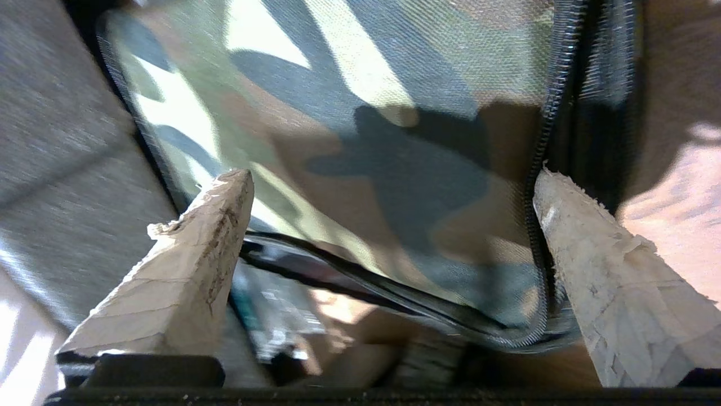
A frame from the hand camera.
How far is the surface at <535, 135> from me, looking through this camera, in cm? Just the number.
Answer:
11.8
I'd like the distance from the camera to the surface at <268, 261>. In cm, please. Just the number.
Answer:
30.2
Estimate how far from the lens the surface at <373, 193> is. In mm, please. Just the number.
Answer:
188
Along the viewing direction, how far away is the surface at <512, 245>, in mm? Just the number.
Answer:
153
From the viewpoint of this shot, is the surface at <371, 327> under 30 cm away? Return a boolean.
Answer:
false
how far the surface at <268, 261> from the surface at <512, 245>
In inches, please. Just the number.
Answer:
8.2
